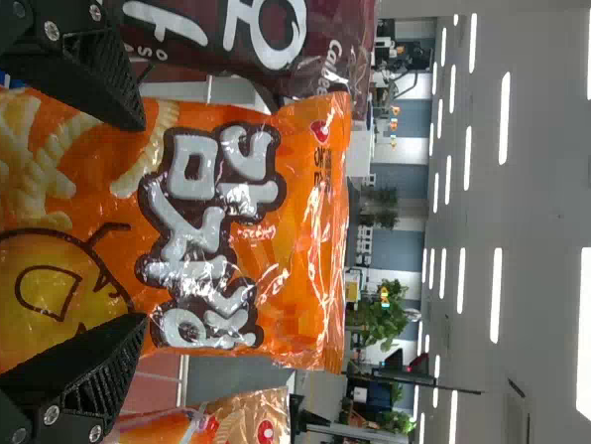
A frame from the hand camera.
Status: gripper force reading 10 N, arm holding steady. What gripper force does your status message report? The reported gripper force is 10 N.
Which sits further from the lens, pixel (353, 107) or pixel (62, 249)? pixel (353, 107)
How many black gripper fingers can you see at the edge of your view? You can see two black gripper fingers.
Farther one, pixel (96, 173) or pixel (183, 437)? pixel (183, 437)
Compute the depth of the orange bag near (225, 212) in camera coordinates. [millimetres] 194 mm
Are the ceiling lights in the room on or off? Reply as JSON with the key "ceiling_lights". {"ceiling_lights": "on"}
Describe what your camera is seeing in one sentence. Shiny snack bags with Korean lettering are close to the camera near a black gripper, with an office-like room with plants behind them, all seen sideways.
